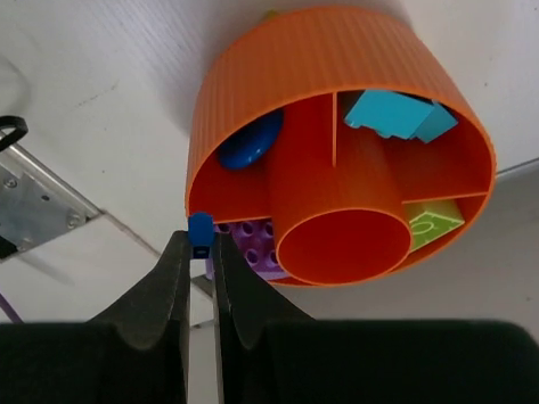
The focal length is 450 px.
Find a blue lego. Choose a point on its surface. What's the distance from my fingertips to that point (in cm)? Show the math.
Where the fingertips would meet: pixel (201, 238), depth ≈ 14.9 cm
Blue lego: pixel (199, 221), depth ≈ 14.3 cm
Ahead = object depth - fingertip depth = 14.3 - 14.9 = -0.6 cm
Right of the fingertips ≈ 0.0 cm
Down from the fingertips ≈ -0.6 cm
Straight-line distance = √(ahead² + right² + down²) = √((-0.6)² + 0.0² + (-0.6)²) = 0.8 cm
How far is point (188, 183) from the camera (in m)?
0.22
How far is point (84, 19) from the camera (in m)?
0.25
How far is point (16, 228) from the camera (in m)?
0.35
